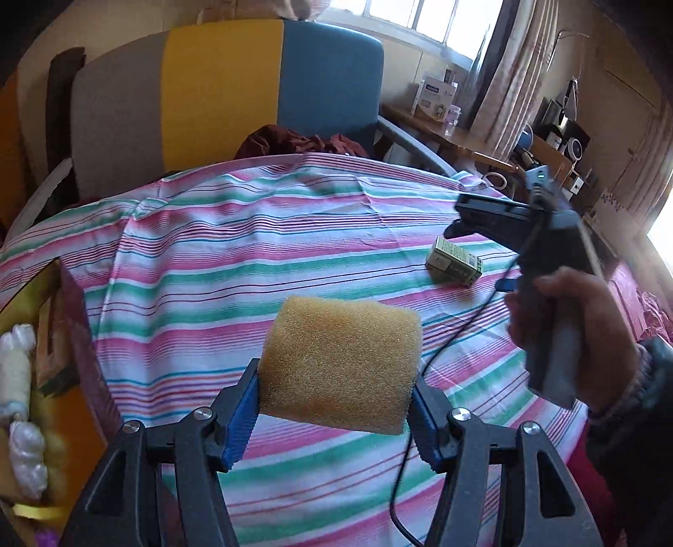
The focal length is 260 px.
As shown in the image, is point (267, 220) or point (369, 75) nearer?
point (267, 220)

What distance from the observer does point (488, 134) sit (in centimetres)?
109.5

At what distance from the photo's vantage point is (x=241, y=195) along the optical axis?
1.033 feet

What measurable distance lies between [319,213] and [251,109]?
1.968 ft

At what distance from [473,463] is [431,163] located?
0.75 meters

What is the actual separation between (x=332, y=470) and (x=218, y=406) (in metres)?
0.12

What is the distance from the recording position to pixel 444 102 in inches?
32.77

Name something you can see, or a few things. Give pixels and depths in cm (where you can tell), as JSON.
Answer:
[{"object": "black cable", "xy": [446, 345]}, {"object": "yellow sponge", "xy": [341, 364], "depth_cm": 9.7}, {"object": "open box", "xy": [72, 319]}, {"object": "chair", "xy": [218, 92], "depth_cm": 54.5}]

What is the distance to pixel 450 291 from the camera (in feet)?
0.95

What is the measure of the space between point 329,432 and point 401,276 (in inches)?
7.36

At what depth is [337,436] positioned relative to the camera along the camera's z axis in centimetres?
17.0

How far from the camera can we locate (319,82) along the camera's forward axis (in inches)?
24.78

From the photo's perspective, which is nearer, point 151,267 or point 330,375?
point 330,375

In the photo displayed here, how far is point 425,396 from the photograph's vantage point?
0.272 feet

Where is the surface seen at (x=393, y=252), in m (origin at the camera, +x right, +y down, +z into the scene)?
(0.078, -0.051, 0.311)

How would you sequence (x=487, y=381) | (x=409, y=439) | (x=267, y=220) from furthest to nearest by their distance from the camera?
1. (x=267, y=220)
2. (x=487, y=381)
3. (x=409, y=439)

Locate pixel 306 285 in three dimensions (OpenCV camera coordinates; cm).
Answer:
(-2.4, -0.7, 25.1)

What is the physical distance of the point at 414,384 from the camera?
0.300 feet
